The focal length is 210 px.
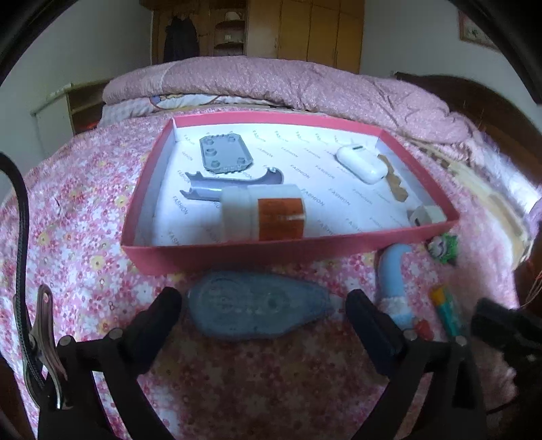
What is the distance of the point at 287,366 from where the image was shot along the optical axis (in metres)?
0.09

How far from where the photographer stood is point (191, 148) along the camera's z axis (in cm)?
20.2

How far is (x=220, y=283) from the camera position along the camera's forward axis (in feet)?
0.35

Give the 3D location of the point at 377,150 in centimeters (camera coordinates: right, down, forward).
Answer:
(16.6, -11.7, 25.0)

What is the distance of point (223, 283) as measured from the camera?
10.6 cm

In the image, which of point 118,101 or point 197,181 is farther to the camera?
point 118,101

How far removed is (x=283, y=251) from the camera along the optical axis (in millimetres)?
110

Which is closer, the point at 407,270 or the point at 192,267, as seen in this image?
the point at 192,267

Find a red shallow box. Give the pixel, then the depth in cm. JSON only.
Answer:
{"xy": [236, 252], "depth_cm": 10.2}

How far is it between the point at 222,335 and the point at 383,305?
93 mm

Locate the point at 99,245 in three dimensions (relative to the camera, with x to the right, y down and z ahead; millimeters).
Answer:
(-128, 11, 126)

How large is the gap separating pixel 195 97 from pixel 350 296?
748 millimetres

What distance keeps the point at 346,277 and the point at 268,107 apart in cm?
66.8

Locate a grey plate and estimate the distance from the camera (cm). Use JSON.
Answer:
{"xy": [225, 154], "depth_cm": 18.7}

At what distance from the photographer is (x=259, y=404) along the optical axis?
0.08 m

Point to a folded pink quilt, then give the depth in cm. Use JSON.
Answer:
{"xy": [271, 81], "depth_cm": 56.5}

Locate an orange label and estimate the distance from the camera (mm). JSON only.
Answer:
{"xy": [264, 213], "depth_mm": 101}

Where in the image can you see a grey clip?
(224,182)

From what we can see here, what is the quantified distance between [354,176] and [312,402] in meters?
0.20

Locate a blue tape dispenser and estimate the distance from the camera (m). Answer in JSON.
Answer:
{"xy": [257, 310], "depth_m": 0.099}

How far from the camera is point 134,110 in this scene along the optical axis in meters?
0.56

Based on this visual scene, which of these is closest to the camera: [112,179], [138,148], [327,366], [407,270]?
[327,366]

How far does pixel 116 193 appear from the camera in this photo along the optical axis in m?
0.16
